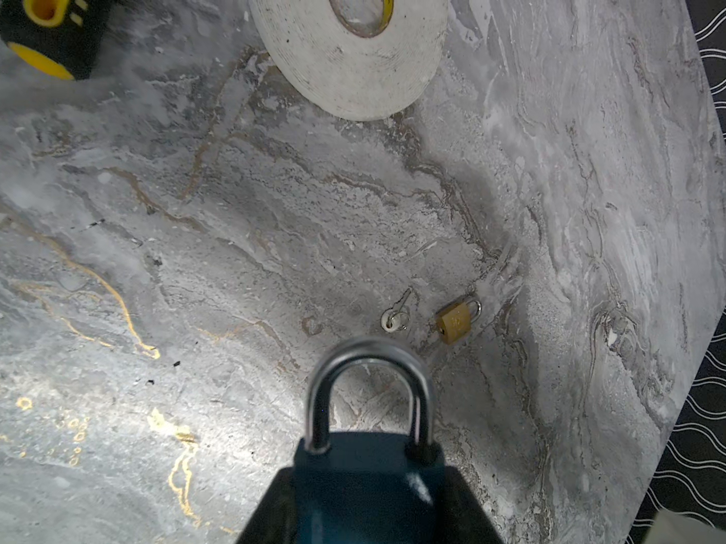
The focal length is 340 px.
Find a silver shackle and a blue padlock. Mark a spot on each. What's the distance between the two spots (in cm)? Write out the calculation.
Silver shackle: pixel (360, 351), depth: about 7.9 cm
Blue padlock: pixel (366, 479), depth: about 7.8 cm
Difference in the image plane: about 2.7 cm
Depth difference = 7.9 - 7.8 = 0.1 cm
Distance = sqrt(difference in the image plane^2 + depth difference^2) = sqrt(2.7^2 + 0.1^2) = 2.7 cm
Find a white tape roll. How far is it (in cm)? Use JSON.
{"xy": [363, 78], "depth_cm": 19.6}
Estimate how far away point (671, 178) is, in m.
0.41
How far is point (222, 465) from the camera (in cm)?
20.4
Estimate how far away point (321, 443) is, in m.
0.08
